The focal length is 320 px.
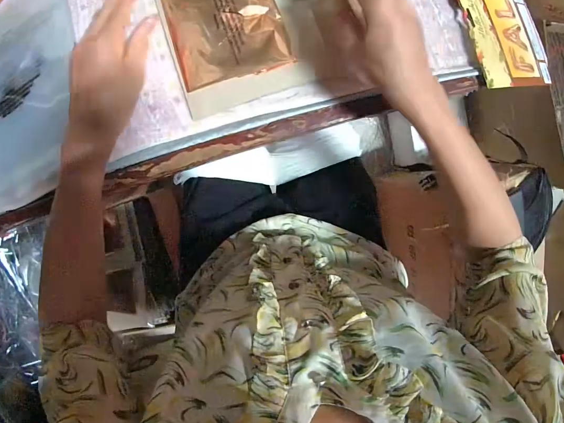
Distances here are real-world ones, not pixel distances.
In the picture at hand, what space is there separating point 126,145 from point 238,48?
0.528 ft

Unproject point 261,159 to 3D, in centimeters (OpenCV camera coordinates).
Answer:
(-3.5, -9.0, 55.3)

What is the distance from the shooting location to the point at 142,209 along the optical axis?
2.482 ft

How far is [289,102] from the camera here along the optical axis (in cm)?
32.8

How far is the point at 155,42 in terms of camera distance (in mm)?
306

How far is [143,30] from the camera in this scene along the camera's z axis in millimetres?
244

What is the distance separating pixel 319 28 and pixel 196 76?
0.495 ft

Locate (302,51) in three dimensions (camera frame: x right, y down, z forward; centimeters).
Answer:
(2.6, -17.4, 32.4)

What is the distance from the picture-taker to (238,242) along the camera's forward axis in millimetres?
471

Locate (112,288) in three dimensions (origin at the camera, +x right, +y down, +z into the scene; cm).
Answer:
(-41.9, 20.1, 71.5)

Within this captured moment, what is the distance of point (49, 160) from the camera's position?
0.294 meters

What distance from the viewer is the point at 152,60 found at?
310 millimetres

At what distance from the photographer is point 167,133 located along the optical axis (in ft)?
1.046

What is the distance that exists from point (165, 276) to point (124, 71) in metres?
0.616

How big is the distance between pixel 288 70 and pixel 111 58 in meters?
0.182

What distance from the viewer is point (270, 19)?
30.8 centimetres
